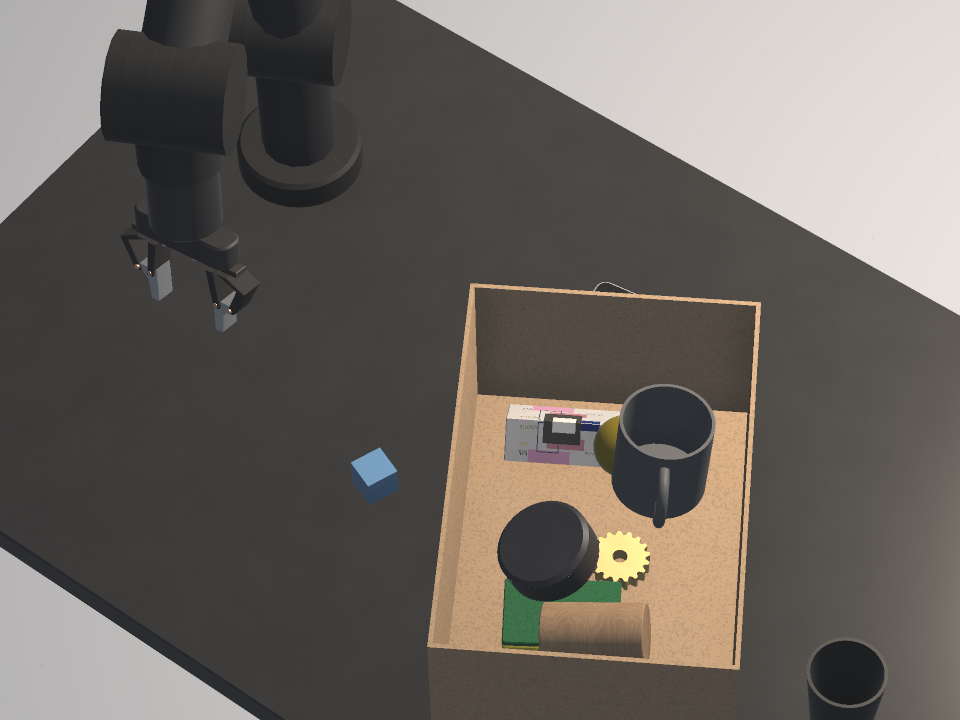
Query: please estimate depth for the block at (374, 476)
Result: Roughly 317 centimetres
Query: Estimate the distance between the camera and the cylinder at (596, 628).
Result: Roughly 299 centimetres
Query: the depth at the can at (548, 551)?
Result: Roughly 302 centimetres
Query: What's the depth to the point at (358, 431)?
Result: Roughly 324 centimetres
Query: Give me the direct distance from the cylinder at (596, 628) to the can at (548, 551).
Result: Roughly 8 centimetres
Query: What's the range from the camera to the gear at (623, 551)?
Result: Roughly 314 centimetres
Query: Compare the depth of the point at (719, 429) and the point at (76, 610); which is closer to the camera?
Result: The point at (719, 429)
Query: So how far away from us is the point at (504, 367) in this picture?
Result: Roughly 322 centimetres
